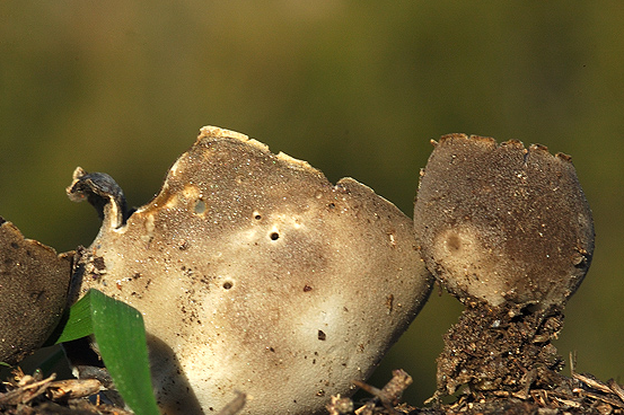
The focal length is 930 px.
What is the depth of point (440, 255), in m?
0.083
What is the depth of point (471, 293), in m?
0.082
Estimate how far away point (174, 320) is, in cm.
8.4
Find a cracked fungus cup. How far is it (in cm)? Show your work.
Location: (254, 279)
Edges: (68, 191), (413, 316)
Span in pixels = √((413 − 68)² + (316 − 191)²) = 367 px
Physical span ≈ 3.3 cm
Distance = focal length × physical span / span in pixels = 930 × 3.3 / 367 = 8.4 cm
